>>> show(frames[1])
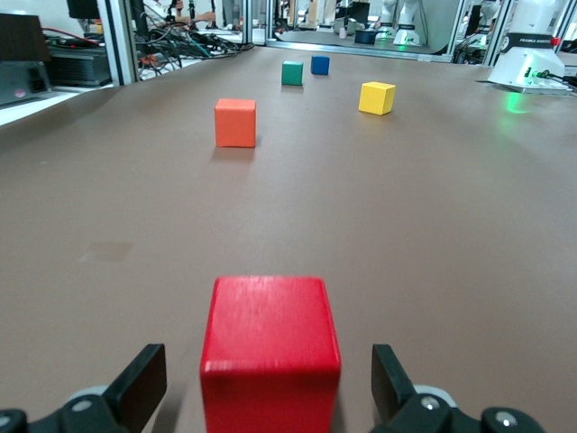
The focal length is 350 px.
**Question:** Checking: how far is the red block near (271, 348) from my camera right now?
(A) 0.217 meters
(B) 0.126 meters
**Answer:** (B)

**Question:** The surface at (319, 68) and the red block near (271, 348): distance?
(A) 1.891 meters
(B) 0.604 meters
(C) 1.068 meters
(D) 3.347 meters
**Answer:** (C)

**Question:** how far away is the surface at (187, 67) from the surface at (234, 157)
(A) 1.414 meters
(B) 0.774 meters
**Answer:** (B)

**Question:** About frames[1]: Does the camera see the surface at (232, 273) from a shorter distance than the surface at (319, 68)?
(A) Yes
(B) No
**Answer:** (A)

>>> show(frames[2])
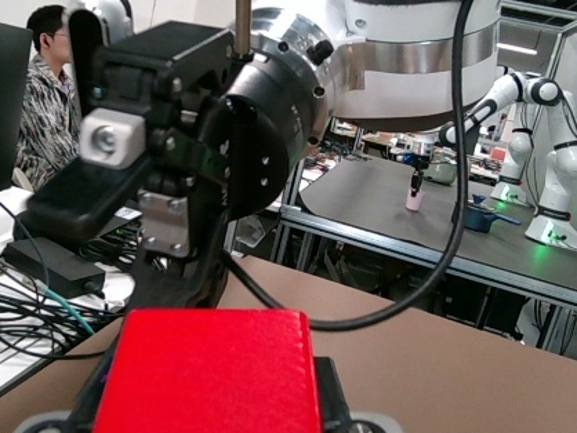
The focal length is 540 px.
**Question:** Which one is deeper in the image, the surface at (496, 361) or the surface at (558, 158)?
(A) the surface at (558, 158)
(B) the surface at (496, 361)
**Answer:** (A)

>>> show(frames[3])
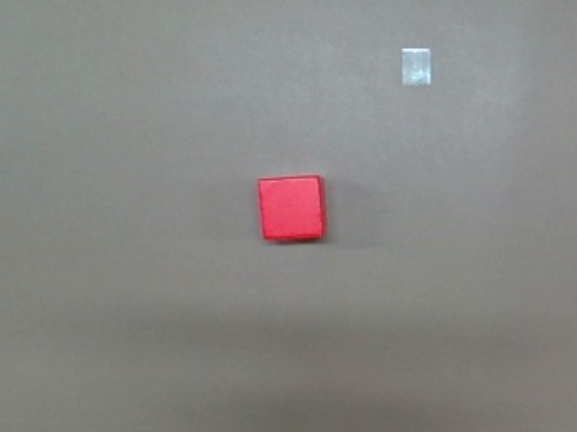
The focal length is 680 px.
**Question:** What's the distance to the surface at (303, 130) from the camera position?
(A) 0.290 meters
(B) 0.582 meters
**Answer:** (B)

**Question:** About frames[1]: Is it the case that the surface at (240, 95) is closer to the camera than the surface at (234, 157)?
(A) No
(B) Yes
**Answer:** (A)

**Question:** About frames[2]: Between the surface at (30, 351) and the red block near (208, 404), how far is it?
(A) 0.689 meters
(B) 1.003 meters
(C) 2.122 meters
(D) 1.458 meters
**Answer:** (A)

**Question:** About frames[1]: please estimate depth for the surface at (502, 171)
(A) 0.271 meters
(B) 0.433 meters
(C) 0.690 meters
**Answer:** (B)

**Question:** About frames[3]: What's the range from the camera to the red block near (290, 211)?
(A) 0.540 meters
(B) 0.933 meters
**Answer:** (A)

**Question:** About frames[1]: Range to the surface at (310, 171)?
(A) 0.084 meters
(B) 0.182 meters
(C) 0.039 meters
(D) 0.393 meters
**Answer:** (D)

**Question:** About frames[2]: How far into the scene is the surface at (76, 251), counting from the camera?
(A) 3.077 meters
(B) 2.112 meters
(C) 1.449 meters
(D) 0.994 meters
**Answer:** (D)

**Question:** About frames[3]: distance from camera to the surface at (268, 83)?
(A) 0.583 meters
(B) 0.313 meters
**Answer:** (A)

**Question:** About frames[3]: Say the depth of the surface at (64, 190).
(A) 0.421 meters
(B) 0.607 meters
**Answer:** (B)

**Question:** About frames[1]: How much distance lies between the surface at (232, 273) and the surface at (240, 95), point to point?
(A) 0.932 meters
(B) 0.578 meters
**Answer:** (B)

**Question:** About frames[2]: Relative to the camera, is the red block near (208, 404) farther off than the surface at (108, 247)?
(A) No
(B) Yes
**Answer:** (A)

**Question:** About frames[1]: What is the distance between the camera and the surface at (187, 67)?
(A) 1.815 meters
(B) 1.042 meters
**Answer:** (B)

